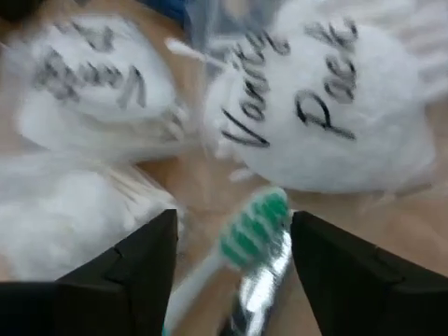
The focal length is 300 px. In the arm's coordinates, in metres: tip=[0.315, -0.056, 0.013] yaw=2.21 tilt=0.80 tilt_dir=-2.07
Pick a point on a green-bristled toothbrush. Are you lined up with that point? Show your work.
Green-bristled toothbrush: pixel (256, 229)
Going straight down, the gripper lands at: (238, 223)
Gap right in the image ≈ 0.007 m
Gap up in the image ≈ -0.003 m
Image right, in the arm's axes = (cos(yaw), sin(yaw)) = (cos(2.21), sin(2.21)) = (-0.597, 0.803)
Image up, in the arm's axes = (-sin(yaw), cos(yaw)) = (-0.803, -0.597)
Move = gap right · image right + gap up · image up = 0.007 · (-0.597, 0.803) + (-0.003) · (-0.803, -0.597) = (-0.002, 0.007) m
Target = tip + move = (0.315, -0.056) + (-0.002, 0.007) = (0.313, -0.049) m
Distance to move = √((-0.002)² + 0.007²) = 0.007 m
Lined up (within 0.02 m)? 0.007 < 0.02, so yes
